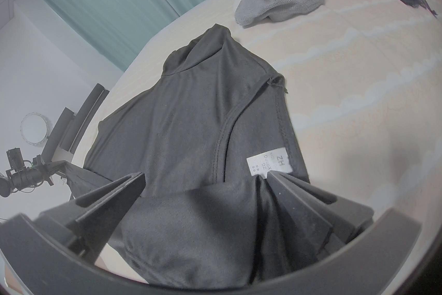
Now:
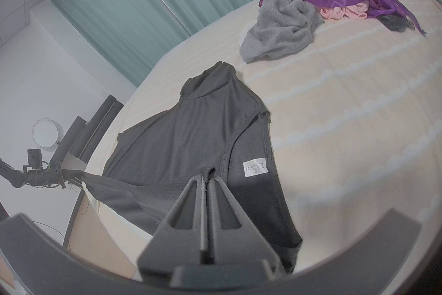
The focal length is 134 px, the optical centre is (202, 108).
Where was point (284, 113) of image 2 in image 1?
[304, 80]
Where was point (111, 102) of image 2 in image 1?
[99, 91]
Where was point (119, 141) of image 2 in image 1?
[100, 130]
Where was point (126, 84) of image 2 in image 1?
[115, 71]
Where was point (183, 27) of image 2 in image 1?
[172, 8]
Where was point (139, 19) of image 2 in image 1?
[126, 1]
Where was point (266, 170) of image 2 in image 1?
[289, 169]
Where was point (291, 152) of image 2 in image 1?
[325, 137]
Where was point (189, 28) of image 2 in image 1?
[178, 9]
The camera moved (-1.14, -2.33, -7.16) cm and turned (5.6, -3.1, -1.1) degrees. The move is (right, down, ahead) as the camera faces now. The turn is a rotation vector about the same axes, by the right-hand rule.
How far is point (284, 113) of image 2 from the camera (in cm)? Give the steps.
Same point in image 1: (304, 80)
Lens distortion: too large to triangulate
Depth ≈ 18.3 cm
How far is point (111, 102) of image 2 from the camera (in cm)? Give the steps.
Same point in image 1: (99, 91)
Lens distortion: too large to triangulate
Depth ≈ 209.5 cm
